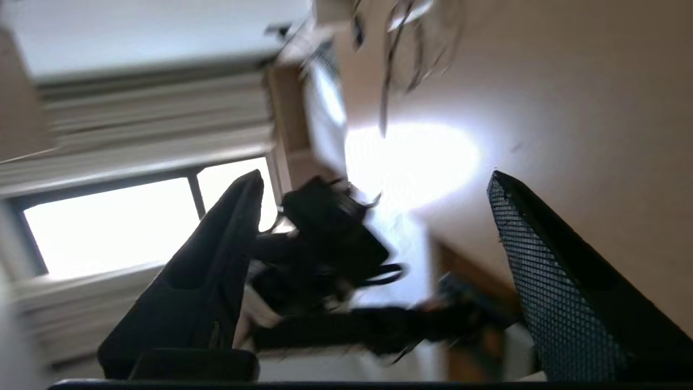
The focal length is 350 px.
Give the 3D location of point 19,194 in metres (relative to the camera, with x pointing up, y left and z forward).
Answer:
(-0.018, 1.977, 2.087)

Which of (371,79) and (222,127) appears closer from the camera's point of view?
(371,79)

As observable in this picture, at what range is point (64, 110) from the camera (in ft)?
6.530

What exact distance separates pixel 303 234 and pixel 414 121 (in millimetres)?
446

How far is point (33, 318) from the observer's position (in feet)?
7.035

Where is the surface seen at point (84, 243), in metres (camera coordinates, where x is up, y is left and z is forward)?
(-0.339, 1.738, 2.285)

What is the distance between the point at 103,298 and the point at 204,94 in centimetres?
146.7

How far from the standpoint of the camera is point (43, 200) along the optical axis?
2177mm

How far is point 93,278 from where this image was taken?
219.2 centimetres

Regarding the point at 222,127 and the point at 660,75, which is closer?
the point at 660,75

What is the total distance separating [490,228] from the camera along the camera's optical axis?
20.62 inches

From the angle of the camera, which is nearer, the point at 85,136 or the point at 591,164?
the point at 591,164

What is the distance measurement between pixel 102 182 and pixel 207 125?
2.668 ft

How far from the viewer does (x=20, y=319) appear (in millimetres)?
2125

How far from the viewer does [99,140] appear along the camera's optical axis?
6.592ft

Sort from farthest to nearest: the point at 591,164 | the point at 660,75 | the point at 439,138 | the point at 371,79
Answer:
1. the point at 371,79
2. the point at 439,138
3. the point at 591,164
4. the point at 660,75

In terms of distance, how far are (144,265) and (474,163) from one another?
7.777 feet

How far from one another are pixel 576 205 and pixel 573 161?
4.8cm

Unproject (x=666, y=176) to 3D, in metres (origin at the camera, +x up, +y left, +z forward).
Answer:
(0.012, -0.263, 0.286)

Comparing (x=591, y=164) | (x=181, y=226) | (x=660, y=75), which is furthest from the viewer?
(x=181, y=226)

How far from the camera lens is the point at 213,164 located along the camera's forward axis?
2376 mm

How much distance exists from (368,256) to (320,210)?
0.061 metres

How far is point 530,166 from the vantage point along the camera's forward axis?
42.7 centimetres
